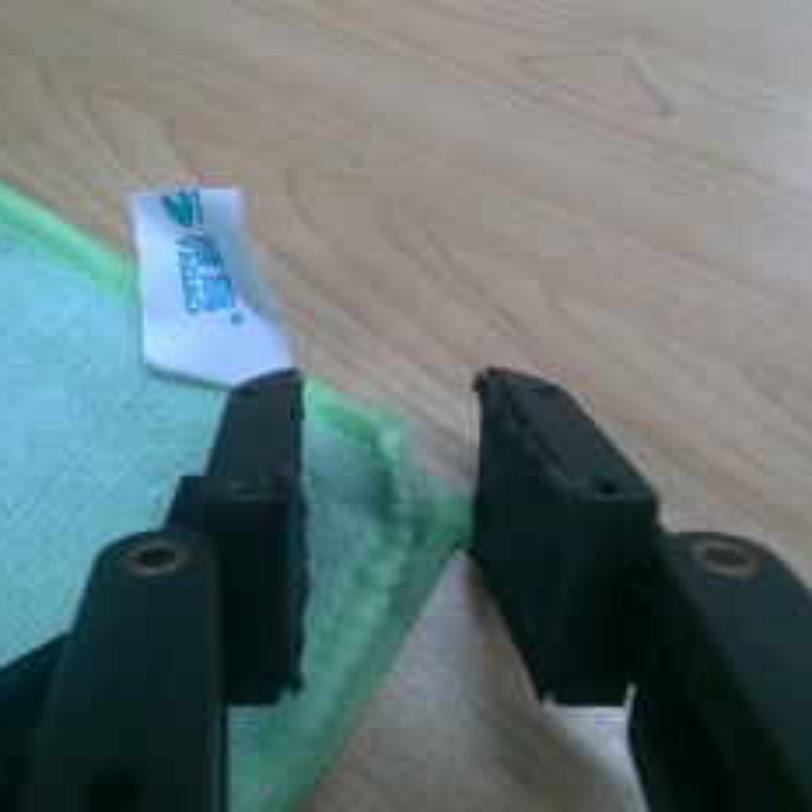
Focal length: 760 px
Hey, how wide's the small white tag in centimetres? 1.8 cm
